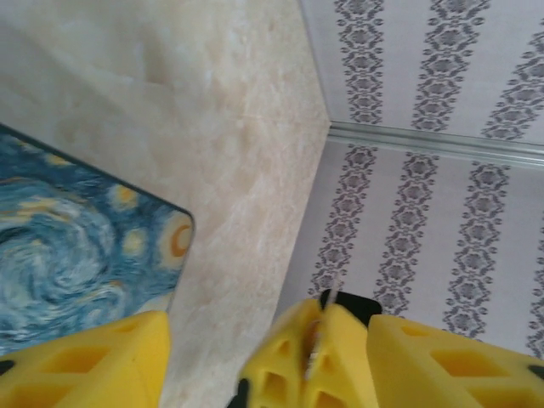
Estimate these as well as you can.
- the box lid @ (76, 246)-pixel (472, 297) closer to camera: the box lid @ (76, 246)
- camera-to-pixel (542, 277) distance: 60.8 cm
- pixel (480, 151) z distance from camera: 69.7 cm
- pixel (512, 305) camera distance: 60.9 cm
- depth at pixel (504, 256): 63.8 cm
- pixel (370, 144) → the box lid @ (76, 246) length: 75.3 cm
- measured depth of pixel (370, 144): 79.3 cm
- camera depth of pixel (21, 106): 17.2 cm
